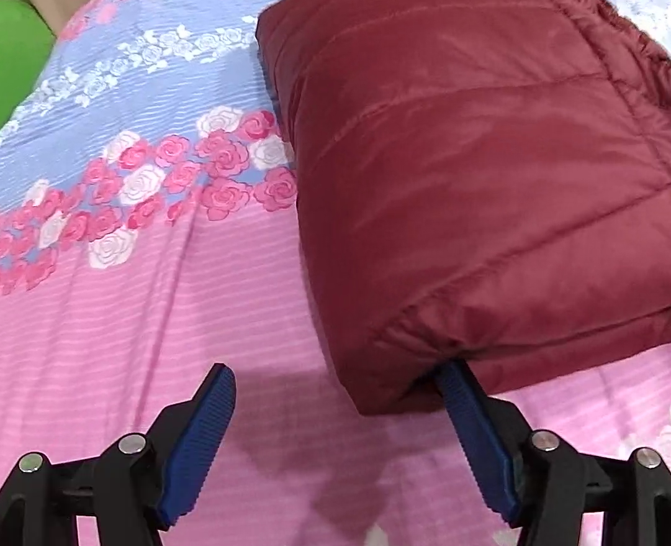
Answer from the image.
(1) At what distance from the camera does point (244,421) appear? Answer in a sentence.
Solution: The range from the camera to point (244,421) is 13.9 cm.
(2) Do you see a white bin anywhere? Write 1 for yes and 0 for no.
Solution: 0
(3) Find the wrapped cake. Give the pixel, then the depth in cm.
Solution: I don't see the wrapped cake anywhere in the frame.
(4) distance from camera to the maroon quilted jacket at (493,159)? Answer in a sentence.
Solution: From where the picture was taken, the maroon quilted jacket at (493,159) is about 10.5 cm away.
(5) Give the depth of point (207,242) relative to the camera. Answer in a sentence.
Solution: Point (207,242) is at a depth of 19.6 cm.
